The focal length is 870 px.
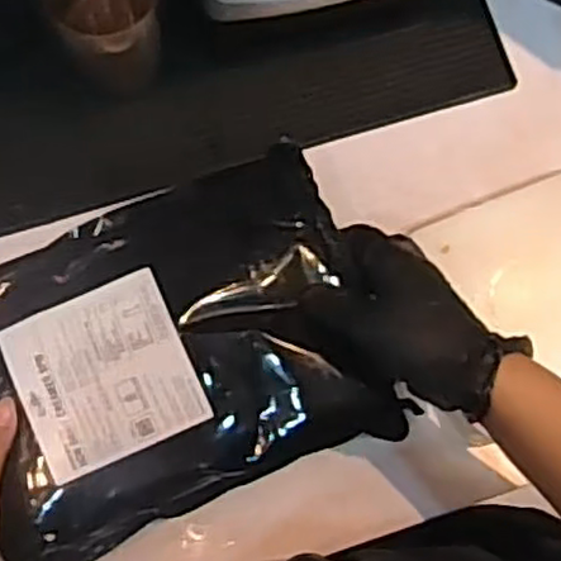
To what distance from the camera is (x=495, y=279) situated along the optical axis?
60.6cm

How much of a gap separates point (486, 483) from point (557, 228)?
7.39 inches

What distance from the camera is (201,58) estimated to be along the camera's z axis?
644 mm

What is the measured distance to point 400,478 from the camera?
596mm

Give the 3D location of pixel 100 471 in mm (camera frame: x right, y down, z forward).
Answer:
(-106, 113, 512)

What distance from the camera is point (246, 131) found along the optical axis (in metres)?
0.659

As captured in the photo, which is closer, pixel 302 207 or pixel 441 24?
pixel 302 207

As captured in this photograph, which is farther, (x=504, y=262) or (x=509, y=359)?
(x=504, y=262)

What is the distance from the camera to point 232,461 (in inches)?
20.78

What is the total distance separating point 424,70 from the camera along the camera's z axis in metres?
0.673

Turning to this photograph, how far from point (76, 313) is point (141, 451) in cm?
9.2

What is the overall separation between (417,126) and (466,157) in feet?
0.145

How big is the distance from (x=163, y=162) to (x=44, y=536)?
0.286m

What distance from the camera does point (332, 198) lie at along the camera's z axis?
2.159ft

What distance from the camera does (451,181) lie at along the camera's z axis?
2.157ft

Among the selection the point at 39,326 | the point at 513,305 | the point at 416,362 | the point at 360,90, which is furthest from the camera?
the point at 360,90

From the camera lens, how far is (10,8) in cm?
60.0

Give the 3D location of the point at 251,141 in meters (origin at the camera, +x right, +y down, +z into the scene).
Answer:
(-0.021, -0.102, 0.660)

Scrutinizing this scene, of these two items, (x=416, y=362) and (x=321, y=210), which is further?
(x=321, y=210)

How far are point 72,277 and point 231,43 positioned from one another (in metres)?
0.216

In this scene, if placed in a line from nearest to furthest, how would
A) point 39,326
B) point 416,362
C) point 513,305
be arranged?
point 416,362, point 39,326, point 513,305

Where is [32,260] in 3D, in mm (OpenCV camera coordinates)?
(-156, -12, 560)

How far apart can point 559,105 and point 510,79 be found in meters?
0.042
